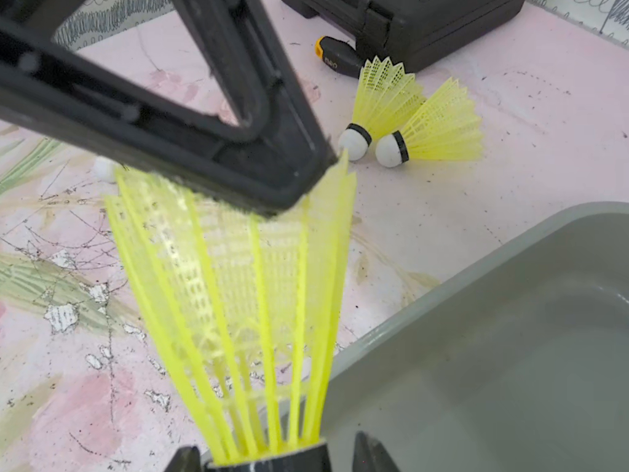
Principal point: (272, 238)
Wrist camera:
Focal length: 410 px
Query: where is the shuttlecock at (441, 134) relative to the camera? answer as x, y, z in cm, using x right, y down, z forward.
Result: (13.4, -7.1, 33.0)
